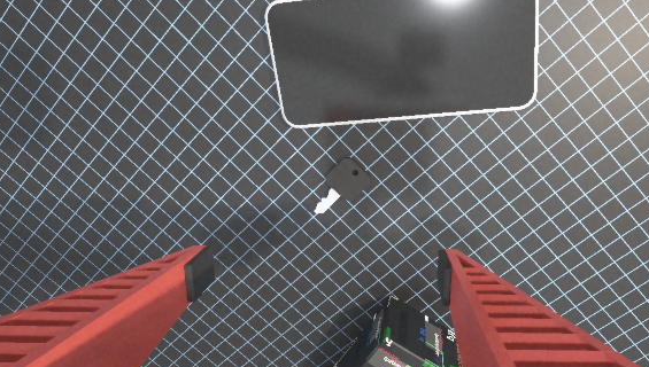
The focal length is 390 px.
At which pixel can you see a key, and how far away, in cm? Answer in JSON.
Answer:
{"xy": [344, 182], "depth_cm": 24.5}

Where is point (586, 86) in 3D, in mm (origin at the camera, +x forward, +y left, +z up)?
(195, -146, 54)

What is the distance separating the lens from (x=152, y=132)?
0.268 m

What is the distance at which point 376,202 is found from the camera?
24.7 cm

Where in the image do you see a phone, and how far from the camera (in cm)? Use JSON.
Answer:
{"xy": [407, 51], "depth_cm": 20.6}

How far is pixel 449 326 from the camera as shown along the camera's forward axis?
264mm

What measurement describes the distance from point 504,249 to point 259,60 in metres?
0.192

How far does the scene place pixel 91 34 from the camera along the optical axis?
25.6 centimetres

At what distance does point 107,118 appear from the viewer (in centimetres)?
27.3

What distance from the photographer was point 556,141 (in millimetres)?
208

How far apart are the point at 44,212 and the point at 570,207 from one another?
356 mm

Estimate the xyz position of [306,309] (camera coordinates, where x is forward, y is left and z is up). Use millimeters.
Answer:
(286, 11, -91)

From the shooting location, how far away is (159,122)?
265mm

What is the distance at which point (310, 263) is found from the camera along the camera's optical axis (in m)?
0.273
